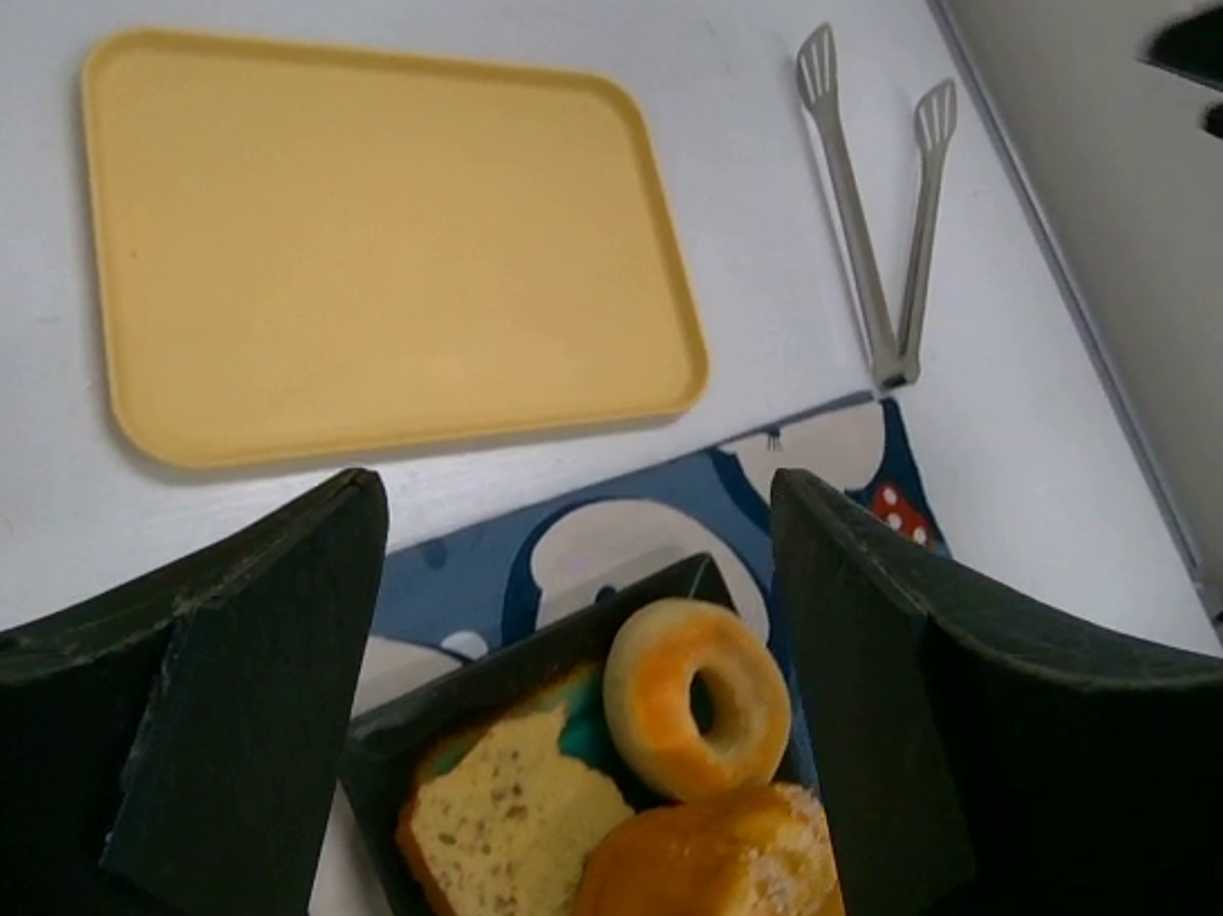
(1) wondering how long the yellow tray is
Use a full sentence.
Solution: In real life, the yellow tray is about 30.8 cm long.
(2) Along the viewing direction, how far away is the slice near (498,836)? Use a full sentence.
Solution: The slice near (498,836) sits 34.4 cm from the camera.
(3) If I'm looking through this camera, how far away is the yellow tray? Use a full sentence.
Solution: The estimated depth of the yellow tray from the camera is 44.2 cm.
